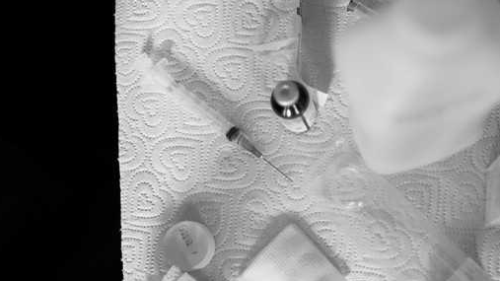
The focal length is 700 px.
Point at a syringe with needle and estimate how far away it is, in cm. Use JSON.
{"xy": [204, 108], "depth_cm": 39.6}
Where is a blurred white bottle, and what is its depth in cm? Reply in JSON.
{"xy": [427, 72], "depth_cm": 29.5}
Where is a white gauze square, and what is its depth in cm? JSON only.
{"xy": [290, 279], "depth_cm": 38.3}
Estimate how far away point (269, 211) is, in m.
0.390
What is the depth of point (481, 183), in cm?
37.7
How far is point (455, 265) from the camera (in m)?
0.374
